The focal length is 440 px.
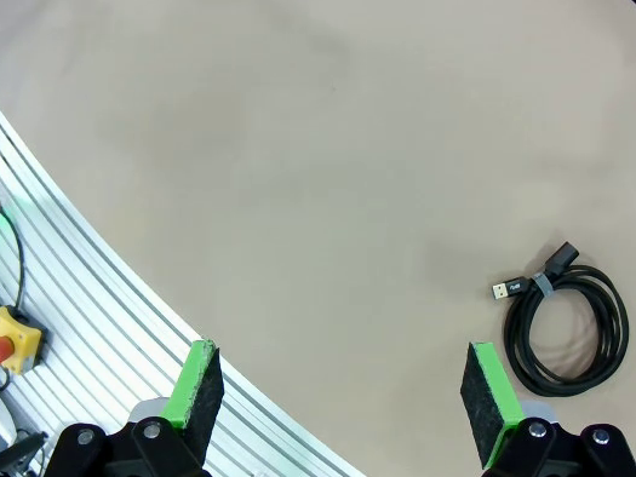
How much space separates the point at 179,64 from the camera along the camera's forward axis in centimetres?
40.6

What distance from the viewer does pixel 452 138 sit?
1.252ft

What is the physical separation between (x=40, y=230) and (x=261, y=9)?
46.3 cm

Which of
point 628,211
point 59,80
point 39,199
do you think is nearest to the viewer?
point 628,211

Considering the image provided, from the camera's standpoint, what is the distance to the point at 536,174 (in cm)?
37.4

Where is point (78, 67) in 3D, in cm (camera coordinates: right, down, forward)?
(-27.3, -19.4, 41.9)

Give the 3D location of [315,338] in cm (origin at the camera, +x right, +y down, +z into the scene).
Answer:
(-0.2, 9.0, 39.0)

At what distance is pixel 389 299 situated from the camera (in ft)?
1.262

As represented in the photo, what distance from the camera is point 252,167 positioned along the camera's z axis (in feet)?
1.304

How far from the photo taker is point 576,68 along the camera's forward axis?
370 millimetres

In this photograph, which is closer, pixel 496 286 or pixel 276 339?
pixel 496 286

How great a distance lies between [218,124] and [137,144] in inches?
3.48

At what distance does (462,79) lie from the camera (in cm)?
38.1

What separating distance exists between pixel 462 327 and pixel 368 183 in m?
0.156

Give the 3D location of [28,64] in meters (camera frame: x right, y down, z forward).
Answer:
(-0.359, -0.214, 0.426)

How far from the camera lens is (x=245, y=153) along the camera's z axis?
398 millimetres

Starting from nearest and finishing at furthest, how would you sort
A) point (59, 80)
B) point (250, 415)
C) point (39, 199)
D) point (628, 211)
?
point (628, 211)
point (59, 80)
point (250, 415)
point (39, 199)

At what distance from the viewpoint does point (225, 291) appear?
1.306 feet

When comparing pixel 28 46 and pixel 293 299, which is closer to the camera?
pixel 293 299

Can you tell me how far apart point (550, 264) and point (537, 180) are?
0.262 ft

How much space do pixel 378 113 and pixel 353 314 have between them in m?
0.184

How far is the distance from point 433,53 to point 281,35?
148 millimetres

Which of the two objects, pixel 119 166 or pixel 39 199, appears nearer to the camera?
pixel 119 166
